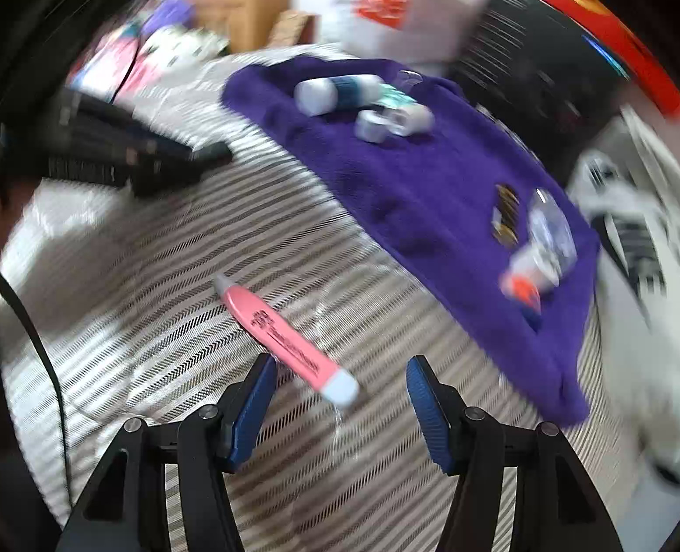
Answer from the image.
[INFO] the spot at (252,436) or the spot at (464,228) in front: The spot at (252,436)
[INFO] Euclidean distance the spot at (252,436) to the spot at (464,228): 18.4 centimeters
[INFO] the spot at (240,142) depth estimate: 18.6 centimeters
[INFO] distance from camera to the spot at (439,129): 24.4 centimeters
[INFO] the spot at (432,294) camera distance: 15.5 centimeters
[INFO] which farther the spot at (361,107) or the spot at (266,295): The spot at (361,107)
